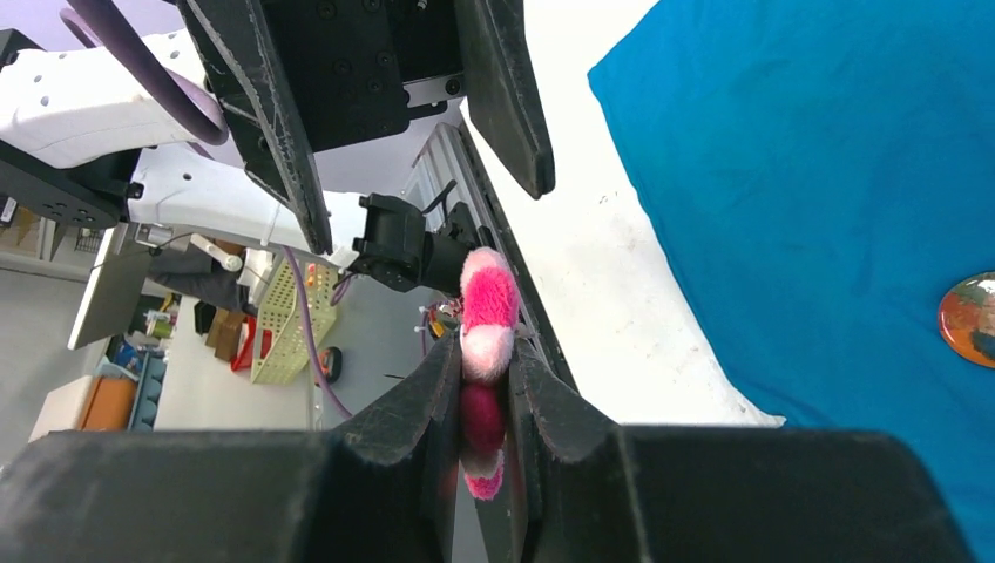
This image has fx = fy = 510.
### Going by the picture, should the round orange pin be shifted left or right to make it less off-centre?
Left

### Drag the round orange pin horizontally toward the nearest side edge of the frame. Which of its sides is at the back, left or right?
Left

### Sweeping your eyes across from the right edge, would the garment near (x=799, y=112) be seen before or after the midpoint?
Before

